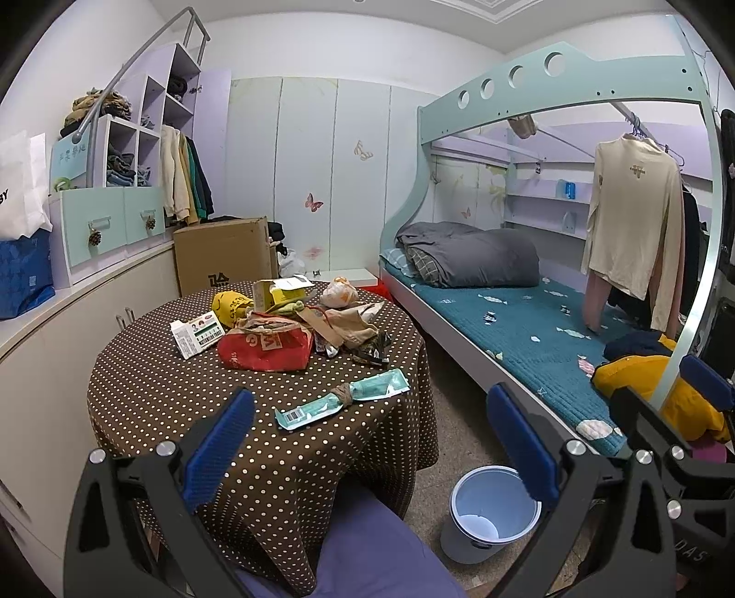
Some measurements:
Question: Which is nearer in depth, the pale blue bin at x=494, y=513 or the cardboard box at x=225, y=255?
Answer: the pale blue bin

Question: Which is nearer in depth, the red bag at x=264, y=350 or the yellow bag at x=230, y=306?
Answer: the red bag

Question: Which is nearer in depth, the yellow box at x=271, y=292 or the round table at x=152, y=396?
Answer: the round table

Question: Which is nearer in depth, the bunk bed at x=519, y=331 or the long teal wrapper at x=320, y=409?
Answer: the long teal wrapper

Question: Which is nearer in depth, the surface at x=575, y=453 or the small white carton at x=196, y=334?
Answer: the surface at x=575, y=453

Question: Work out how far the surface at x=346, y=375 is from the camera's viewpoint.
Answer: ~33.6 cm

